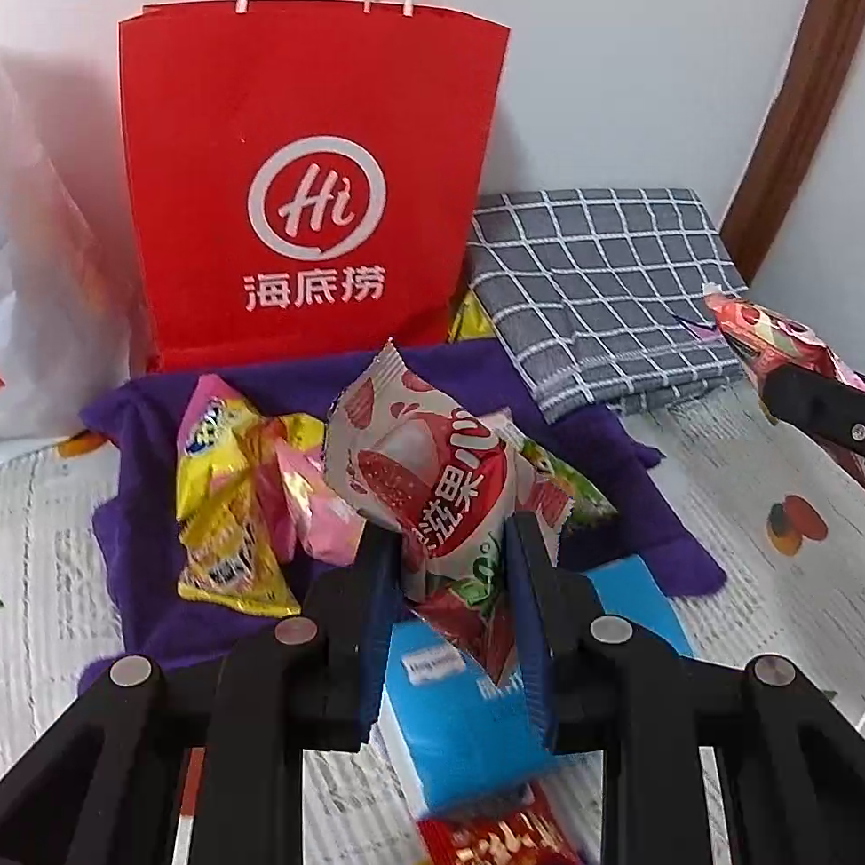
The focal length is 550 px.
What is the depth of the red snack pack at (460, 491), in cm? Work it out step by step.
Real size ≈ 3.4 cm
Edge pixels: (402, 558), (505, 441)
Apparent size = √((505 − 402)² + (558 − 441)²) = 156 px
Depth = focal length × real size ÷ apparent size = 550 × 3.4 ÷ 156 = 12.0 cm
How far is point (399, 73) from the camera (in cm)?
27.5
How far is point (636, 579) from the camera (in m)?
0.27
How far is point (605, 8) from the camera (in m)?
0.39
